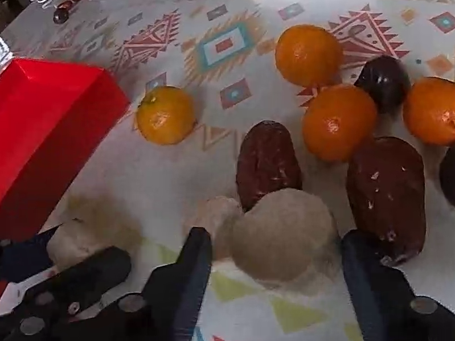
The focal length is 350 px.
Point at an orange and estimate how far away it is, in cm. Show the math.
Location: (341, 116)
Opposite edges: (310, 151), (364, 91)
Apparent size = √((364 - 310)² + (151 - 91)²) = 81 px
Physical size ≈ 3.3 cm
Distance = focal length × physical size / apparent size = 350 × 3.3 / 81 = 14.3 cm
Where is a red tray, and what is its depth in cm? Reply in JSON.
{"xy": [5, 168], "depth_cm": 23.9}
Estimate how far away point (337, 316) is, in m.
0.116
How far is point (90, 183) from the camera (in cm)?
19.8
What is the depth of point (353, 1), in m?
0.234
